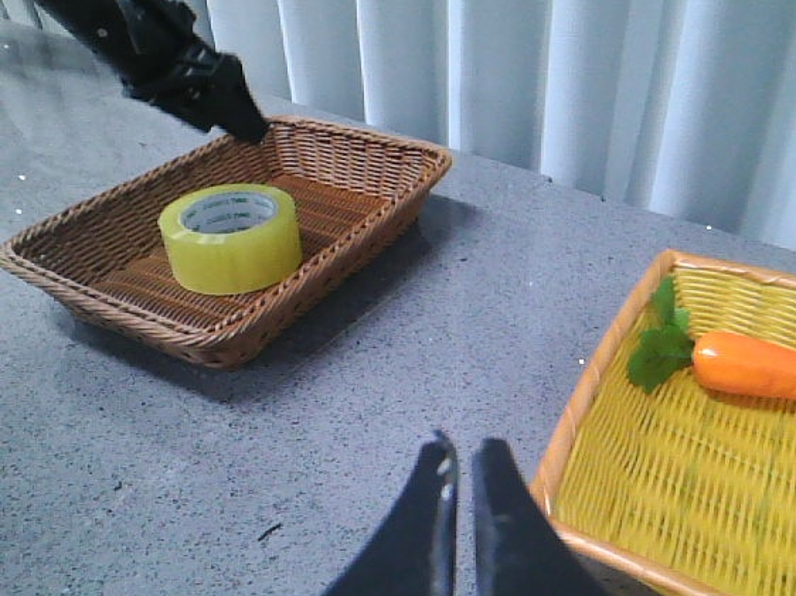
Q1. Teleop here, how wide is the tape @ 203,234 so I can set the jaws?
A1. 105 mm

